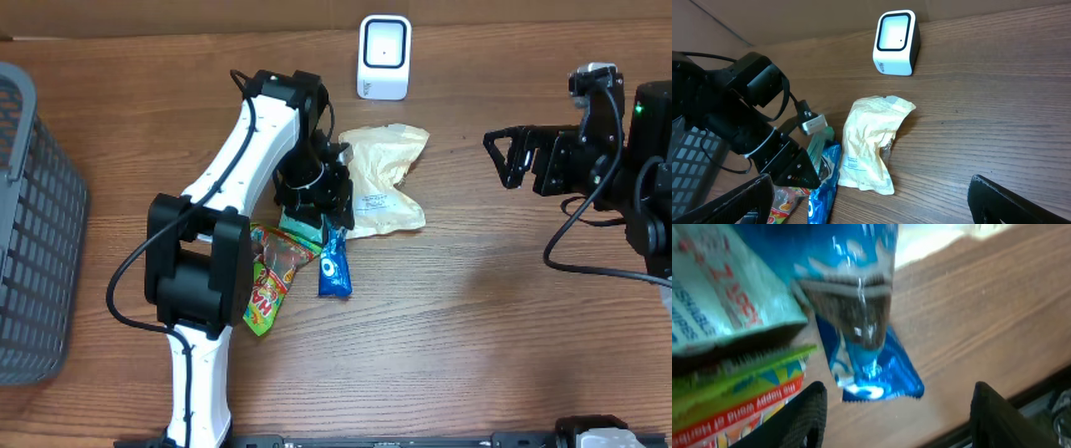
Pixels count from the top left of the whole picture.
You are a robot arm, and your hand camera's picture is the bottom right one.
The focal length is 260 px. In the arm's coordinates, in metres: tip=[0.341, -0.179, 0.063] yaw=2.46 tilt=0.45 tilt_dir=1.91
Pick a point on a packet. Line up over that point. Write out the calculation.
Packet: at (868, 369)
Spot straight below the gripper: (845, 289)
Error right in the picture ~ 0.001 m
Error up in the picture ~ -0.028 m
Picture right, in the arm's axes = (cos(yaw), sin(yaw)) = (cos(2.46), sin(2.46)) = (-0.777, 0.630)
Picture up, in the arm's axes = (-sin(yaw), cos(yaw)) = (-0.630, -0.777)
Move = error right * picture right + error up * picture up = 0.001 * (-0.777, 0.630) + (-0.028) * (-0.630, -0.777) = (0.017, 0.022) m
New position = tip + move = (0.341, -0.179) + (0.017, 0.022) = (0.358, -0.157) m
Length of the move = sqrt(0.017**2 + 0.022**2) = 0.028 m
Lined up already (within 0.02 m)? 0.028 >= 0.02, so no
